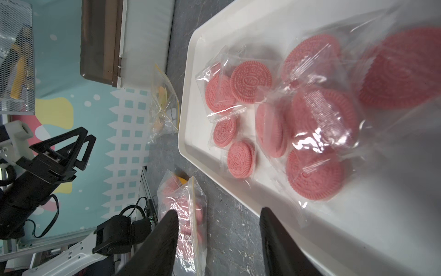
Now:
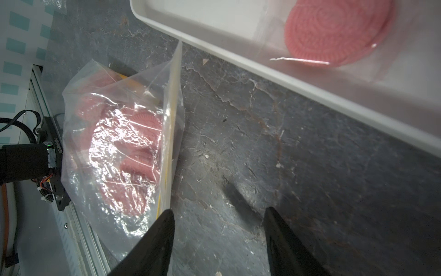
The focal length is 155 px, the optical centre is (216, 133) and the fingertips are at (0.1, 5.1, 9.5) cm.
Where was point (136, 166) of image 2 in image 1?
[185, 229]
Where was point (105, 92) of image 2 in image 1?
[172, 195]
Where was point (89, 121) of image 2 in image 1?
[167, 207]
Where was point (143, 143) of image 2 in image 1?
[186, 218]
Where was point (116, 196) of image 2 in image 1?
[179, 247]
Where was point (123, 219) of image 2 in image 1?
[183, 260]
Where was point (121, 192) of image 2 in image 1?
[181, 245]
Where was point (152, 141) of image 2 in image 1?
[189, 216]
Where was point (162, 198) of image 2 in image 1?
[198, 247]
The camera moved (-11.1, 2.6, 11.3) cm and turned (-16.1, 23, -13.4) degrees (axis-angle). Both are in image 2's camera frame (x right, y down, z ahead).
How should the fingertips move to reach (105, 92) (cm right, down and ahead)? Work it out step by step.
Match in image 1: (172, 195)
Lens distortion: small, but non-square pixels can throw off triangulation
Estimated depth ≈ 15.2 cm
Right of the camera ≈ -11.0 cm
Down from the camera ≈ -3.8 cm
From the fingertips = (right, down, depth) − fingertips = (-11.0, -3.8, 15.2) − (0.1, 5.1, 9.5) = (-11.1, -8.9, 5.7) cm
Would closing now pinch that exact spot? no
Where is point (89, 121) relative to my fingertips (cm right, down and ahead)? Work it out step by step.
Match in image 1: (167, 207)
Lens distortion: small, but non-square pixels can throw off triangulation
Estimated depth ≈ 14.5 cm
Right of the camera = (x − centre x) × depth / focal length = (89 − 216) × 14.5 / 155 = -11.9 cm
Down from the camera = (y − centre y) × depth / focal length = (121 − 133) × 14.5 / 155 = -1.1 cm
From the fingertips = (right, down, depth) − fingertips = (-11.9, -1.1, 14.5) − (0.1, 5.1, 9.5) = (-12.0, -6.2, 5.0) cm
Would closing now pinch that exact spot? no
